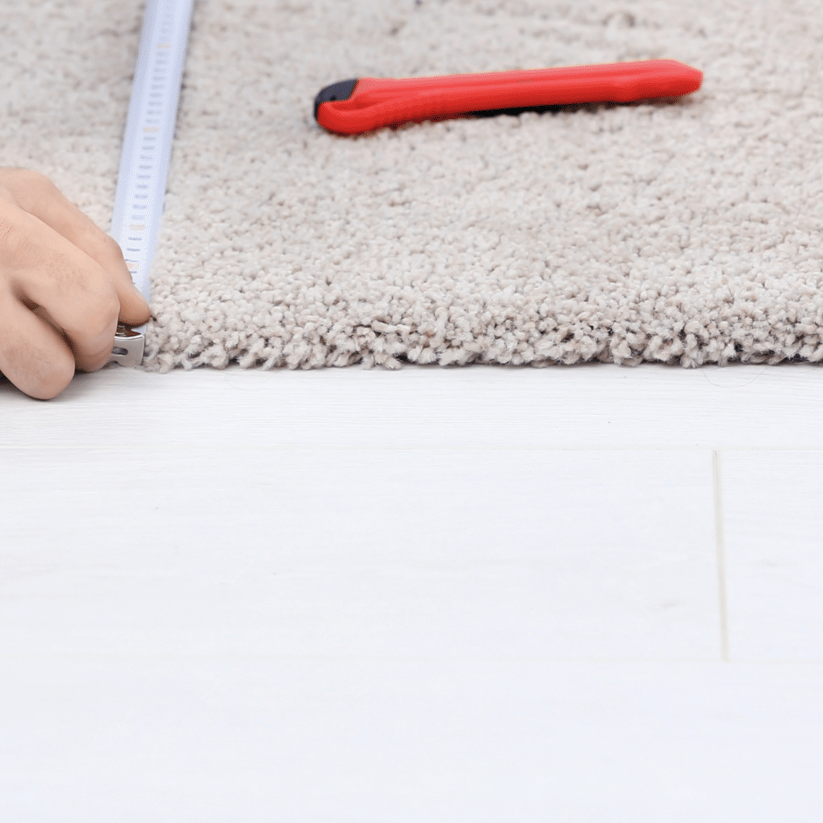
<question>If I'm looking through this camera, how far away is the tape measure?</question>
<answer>4ft.</answer>
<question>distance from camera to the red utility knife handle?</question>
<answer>4ft.</answer>
